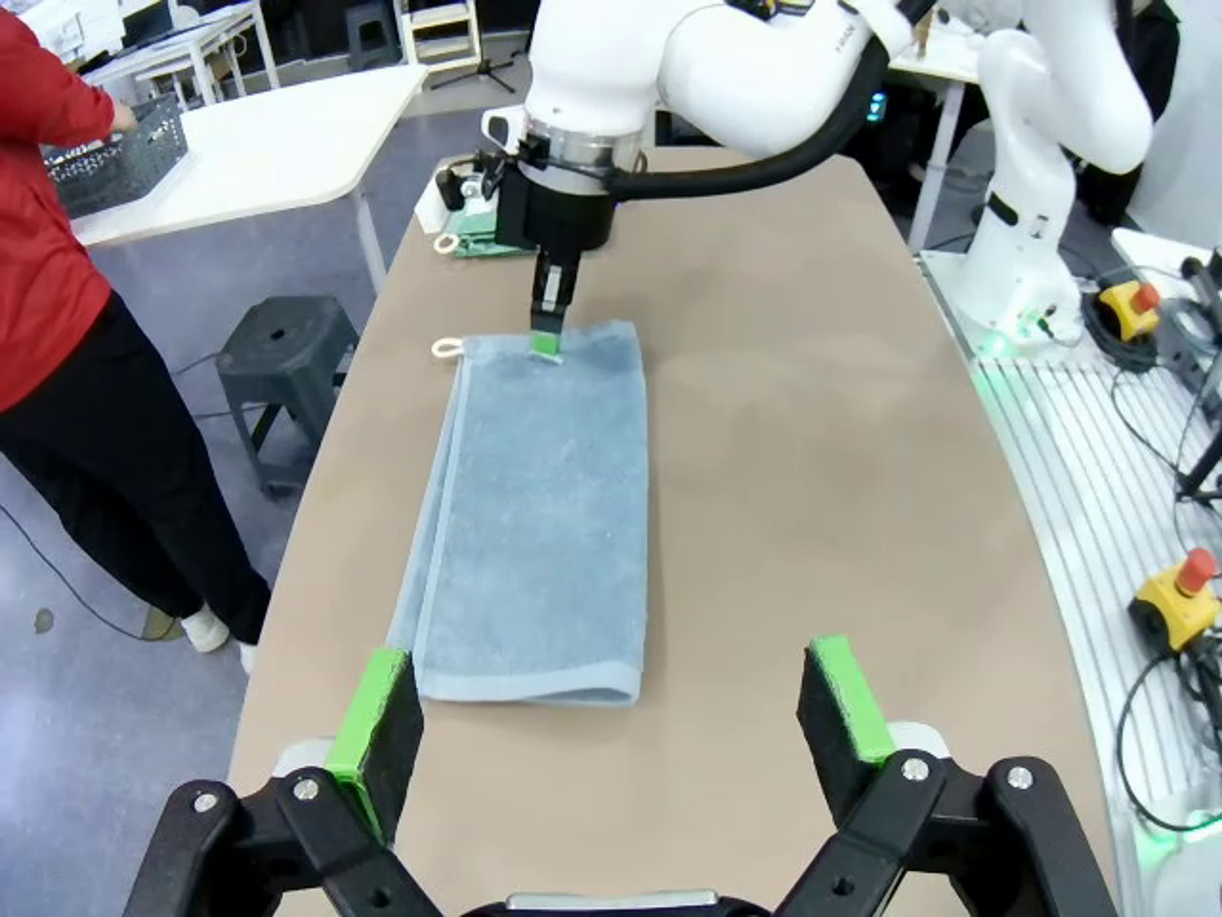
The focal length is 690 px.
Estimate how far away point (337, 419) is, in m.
0.591
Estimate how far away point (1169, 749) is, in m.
0.482
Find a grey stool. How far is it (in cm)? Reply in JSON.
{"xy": [277, 362], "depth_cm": 133.2}
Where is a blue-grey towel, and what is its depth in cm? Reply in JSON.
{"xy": [527, 568], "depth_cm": 48.8}
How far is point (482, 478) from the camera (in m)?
0.540
